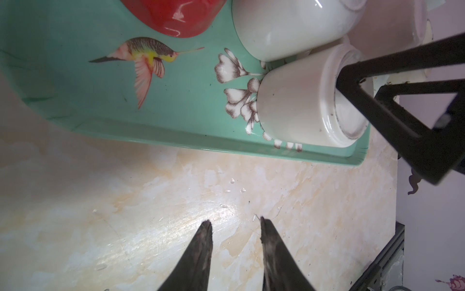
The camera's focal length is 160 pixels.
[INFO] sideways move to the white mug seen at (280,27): 3.7 centimetres to the right
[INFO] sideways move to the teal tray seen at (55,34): 11.1 centimetres to the left
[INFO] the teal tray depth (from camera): 10.0 centimetres
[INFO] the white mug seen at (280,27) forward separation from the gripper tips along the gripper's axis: 9.5 centimetres
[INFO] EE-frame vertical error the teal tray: 9.7 centimetres up
